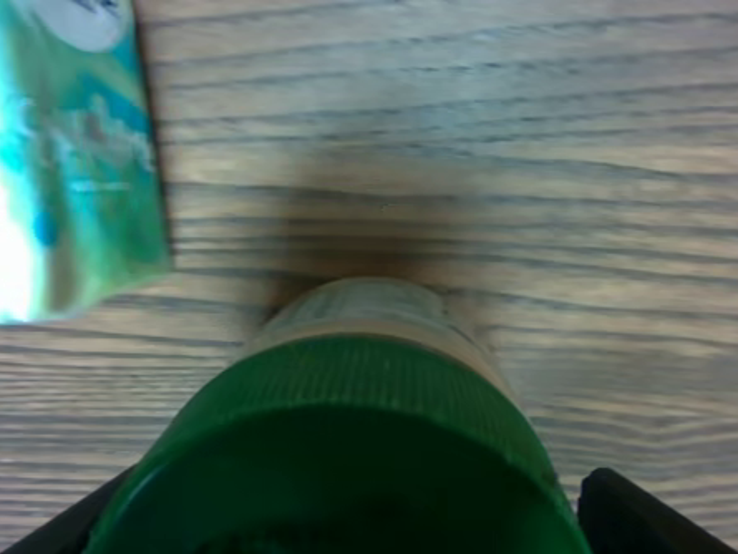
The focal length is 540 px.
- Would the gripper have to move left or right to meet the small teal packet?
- left
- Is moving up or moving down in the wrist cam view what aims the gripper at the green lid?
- up
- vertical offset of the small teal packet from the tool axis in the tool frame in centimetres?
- 6.0 cm up
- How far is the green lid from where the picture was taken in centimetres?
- 6.2 cm
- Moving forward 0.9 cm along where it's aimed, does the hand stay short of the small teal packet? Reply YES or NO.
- YES
